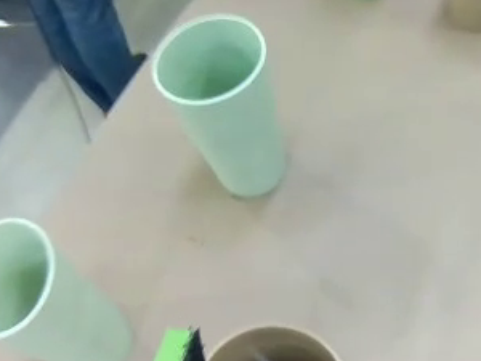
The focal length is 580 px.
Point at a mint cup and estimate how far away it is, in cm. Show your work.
Location: (212, 61)
Edge pixels: (180, 116), (273, 98)
Apparent size = √((273 - 180)² + (116 - 98)²) = 95 px
Physical size ≈ 7.5 cm
Depth = focal length · physical size / apparent size = 580 · 7.5 / 95 = 45.8 cm
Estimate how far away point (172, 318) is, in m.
0.490
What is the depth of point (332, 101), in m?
0.592
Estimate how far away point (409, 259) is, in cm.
49.2
